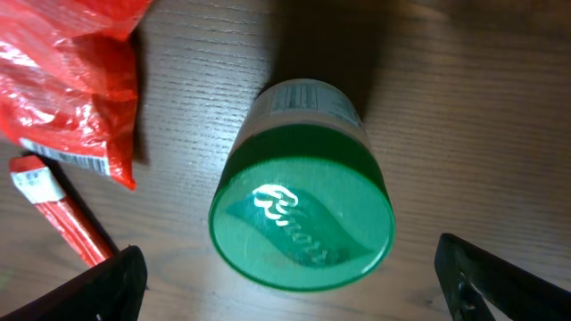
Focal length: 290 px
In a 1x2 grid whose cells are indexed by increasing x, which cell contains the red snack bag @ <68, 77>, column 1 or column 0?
column 0
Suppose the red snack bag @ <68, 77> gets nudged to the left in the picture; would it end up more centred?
no
